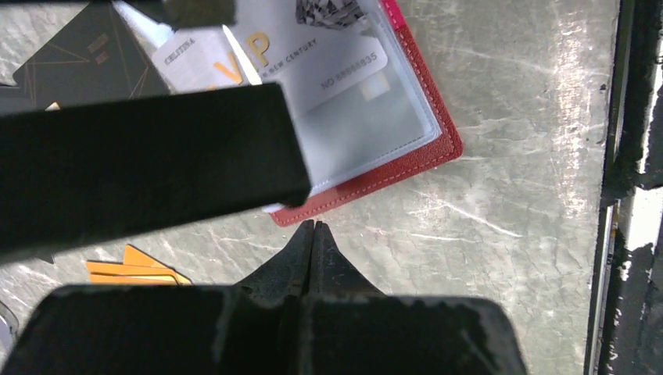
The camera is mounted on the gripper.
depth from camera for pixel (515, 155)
Its depth is about 141 millimeters.

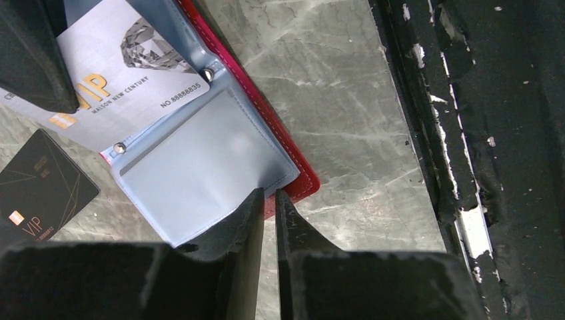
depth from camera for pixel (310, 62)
Its depth is about 132 millimeters.

